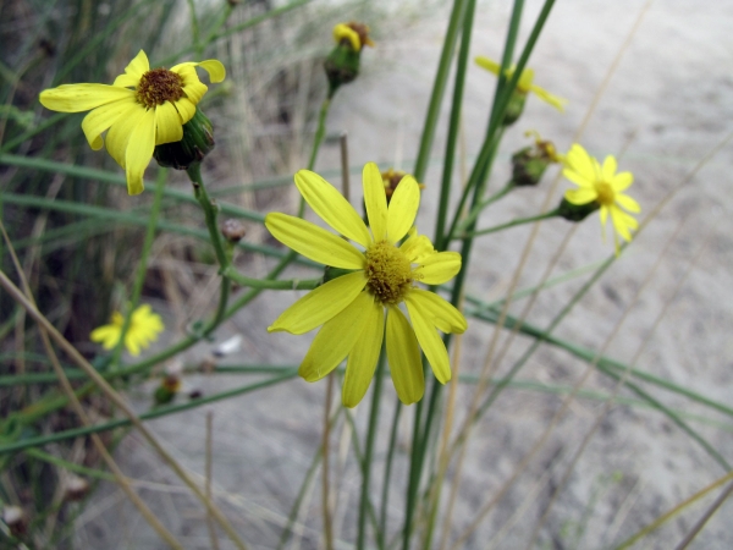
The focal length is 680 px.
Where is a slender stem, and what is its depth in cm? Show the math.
Pixel: (510, 224)
Endpoints: (456, 237), (556, 213)
Size in pixels = √((556 − 456)² + (237 − 213)²) = 103 px
Actual size ≈ 2.0 cm
Distance from the camera = focal length × actual size / size in pixels = 680 × 2.0 / 103 = 13.2 cm
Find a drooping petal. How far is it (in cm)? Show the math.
Pixel: (364, 356)
Endpoints: (348, 406), (379, 303)
Size in pixels = √((379 − 348)² + (406 − 303)²) = 108 px
Actual size ≈ 1.5 cm
Distance from the camera = focal length × actual size / size in pixels = 680 × 1.5 / 108 = 9.4 cm
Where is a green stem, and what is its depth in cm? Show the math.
Pixel: (270, 281)
Endpoints: (222, 274), (317, 286)
Size in pixels = √((317 − 222)² + (286 − 274)²) = 96 px
Actual size ≈ 1.6 cm
Distance from the camera = focal length × actual size / size in pixels = 680 × 1.6 / 96 = 11.3 cm
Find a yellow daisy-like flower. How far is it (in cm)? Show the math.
Pixel: (370, 287)
Endpoints: (317, 175), (404, 402)
Size in pixels = √((404 − 317)² + (402 − 175)²) = 243 px
Actual size ≈ 3.6 cm
Distance from the camera = focal length × actual size / size in pixels = 680 × 3.6 / 243 = 10.1 cm
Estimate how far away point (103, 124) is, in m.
0.101
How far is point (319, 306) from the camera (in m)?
0.098
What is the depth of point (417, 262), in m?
0.105
